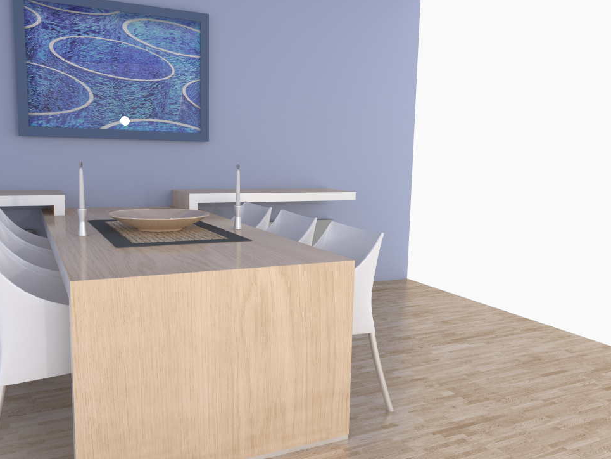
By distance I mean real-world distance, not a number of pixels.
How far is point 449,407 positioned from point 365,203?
259 cm

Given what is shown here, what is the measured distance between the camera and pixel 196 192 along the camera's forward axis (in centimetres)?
386

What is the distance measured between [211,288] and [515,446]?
1.35 metres

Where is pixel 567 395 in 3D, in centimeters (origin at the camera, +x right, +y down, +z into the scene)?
(125, 79, 269)

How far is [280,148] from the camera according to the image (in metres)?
4.47

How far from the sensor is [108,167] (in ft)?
12.8

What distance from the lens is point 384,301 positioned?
4.37 metres

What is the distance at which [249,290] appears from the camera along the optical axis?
1.95 m

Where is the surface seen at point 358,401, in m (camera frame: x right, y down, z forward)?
(0.24, 0.79, 2.56)

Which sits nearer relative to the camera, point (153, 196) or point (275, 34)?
point (153, 196)

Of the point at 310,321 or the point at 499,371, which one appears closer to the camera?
the point at 310,321

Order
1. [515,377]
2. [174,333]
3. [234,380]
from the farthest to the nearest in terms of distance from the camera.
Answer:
[515,377]
[234,380]
[174,333]

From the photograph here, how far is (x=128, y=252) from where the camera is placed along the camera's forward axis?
7.14ft

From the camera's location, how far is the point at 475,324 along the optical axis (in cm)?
382

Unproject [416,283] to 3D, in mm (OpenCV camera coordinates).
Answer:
(999, 480, 5040)

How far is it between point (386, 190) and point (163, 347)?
3453 mm

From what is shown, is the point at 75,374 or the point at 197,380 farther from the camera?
the point at 197,380

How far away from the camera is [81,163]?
2545 millimetres

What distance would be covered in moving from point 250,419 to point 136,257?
726 mm

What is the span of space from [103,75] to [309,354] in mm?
2615

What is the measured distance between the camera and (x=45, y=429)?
224 cm

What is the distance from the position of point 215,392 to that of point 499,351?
1985 mm

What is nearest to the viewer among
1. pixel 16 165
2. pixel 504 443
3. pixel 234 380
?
pixel 234 380
